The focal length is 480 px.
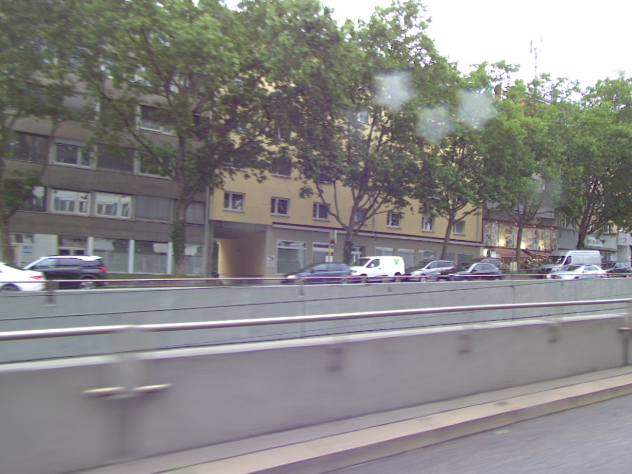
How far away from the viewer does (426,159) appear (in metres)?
31.7

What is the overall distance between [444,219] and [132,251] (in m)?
28.5

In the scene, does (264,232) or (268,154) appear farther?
(264,232)

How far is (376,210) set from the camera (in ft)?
140

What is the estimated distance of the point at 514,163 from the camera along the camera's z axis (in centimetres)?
3698

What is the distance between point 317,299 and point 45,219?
23.4 m

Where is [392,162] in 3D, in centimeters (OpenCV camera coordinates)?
(529, -487, 3325)

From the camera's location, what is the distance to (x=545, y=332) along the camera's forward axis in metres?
5.62

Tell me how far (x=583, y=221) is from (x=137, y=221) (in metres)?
41.2

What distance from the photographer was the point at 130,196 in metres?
33.1

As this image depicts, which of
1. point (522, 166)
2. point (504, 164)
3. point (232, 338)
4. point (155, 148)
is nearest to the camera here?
point (232, 338)

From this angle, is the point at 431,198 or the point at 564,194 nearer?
the point at 431,198

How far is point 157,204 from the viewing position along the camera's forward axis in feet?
111

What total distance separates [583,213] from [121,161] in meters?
43.4

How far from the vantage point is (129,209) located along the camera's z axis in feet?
108

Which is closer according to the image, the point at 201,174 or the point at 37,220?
the point at 201,174

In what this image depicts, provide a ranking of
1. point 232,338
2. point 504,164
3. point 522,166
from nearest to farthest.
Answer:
point 232,338 → point 504,164 → point 522,166

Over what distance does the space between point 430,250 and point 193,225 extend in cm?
2288

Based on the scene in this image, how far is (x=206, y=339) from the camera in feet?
42.0

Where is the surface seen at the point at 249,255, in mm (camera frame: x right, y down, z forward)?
(-5594, 1490, 40249)

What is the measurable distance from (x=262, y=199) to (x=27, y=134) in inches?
629

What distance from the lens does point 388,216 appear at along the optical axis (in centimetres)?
4363

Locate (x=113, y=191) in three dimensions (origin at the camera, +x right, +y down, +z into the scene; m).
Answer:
(-13.79, -2.95, 33.05)
